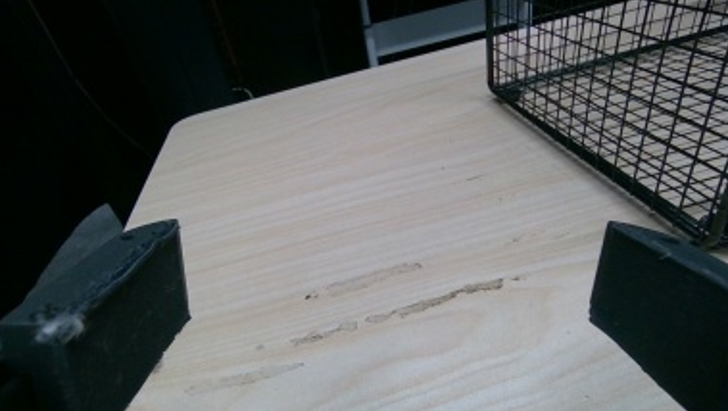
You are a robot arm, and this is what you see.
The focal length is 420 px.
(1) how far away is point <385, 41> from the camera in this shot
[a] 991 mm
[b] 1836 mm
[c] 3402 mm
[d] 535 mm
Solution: b
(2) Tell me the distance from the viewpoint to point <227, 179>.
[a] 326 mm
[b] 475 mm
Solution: a
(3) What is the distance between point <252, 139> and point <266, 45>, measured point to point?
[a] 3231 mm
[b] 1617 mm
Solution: b
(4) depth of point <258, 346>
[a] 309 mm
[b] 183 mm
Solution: b
